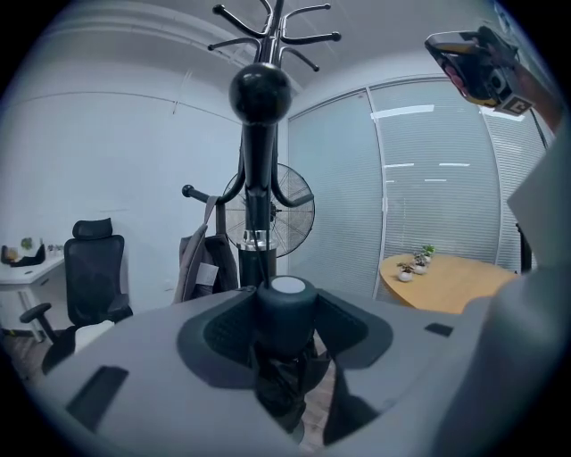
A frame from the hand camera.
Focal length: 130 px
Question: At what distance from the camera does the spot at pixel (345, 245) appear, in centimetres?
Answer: Approximately 127.1 cm.

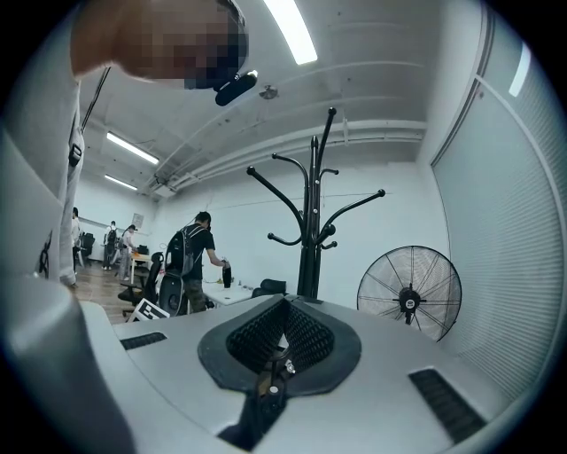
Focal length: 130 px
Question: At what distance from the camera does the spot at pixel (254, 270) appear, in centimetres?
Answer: Approximately 182.5 cm.

